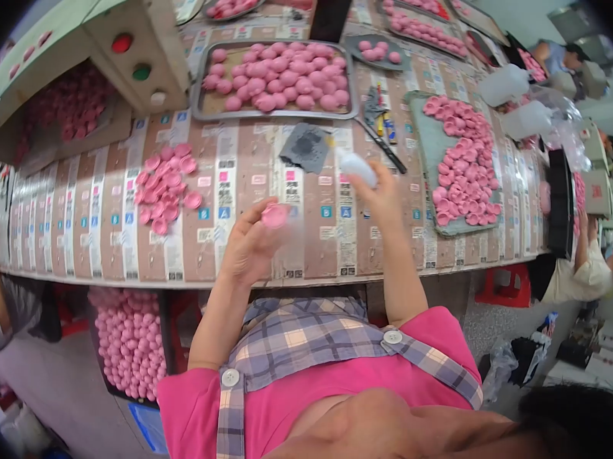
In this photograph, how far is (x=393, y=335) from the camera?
10.31 inches

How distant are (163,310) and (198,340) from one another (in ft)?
0.907

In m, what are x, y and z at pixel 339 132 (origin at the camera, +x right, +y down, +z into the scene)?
(0.063, -0.190, 0.430)

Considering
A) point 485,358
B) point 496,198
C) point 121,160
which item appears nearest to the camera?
point 121,160

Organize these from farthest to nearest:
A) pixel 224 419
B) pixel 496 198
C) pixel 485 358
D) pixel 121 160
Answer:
pixel 485 358 > pixel 496 198 > pixel 121 160 > pixel 224 419

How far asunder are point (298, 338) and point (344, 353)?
65 millimetres

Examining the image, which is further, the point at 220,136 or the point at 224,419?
the point at 220,136

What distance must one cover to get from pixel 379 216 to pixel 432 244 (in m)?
0.202

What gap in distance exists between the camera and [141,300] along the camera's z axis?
20.07 inches

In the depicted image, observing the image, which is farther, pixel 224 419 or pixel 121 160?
pixel 121 160

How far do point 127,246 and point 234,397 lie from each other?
12.68 inches

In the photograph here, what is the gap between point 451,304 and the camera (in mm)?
1331

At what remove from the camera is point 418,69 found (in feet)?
1.515

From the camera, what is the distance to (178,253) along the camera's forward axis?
36.0 centimetres

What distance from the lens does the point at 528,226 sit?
1.719ft

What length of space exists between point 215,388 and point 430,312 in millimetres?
331

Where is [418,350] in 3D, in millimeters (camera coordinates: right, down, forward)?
(132, 141, 227)

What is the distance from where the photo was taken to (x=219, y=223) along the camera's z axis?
37.7 centimetres

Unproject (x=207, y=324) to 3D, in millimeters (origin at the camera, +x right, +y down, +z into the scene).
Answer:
(-148, 141, 311)

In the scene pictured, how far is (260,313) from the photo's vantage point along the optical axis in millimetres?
420

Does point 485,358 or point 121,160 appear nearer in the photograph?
point 121,160

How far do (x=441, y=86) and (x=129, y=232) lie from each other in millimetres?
799

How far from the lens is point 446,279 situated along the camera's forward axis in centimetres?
132.0
